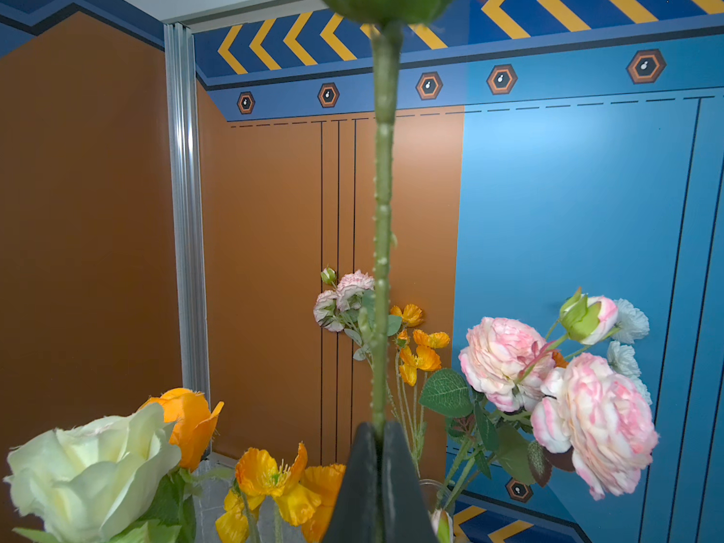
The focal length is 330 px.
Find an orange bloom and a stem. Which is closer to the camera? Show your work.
Orange bloom: pixel (437, 341), depth ≈ 45.3 cm
Stem: pixel (386, 98), depth ≈ 6.2 cm
Compare the depths: 6.2 < 45.3
Answer: stem
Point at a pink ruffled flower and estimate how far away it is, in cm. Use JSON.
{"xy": [595, 414], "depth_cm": 19.2}
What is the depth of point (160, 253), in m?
0.725
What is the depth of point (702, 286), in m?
0.477
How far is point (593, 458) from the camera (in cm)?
19.0
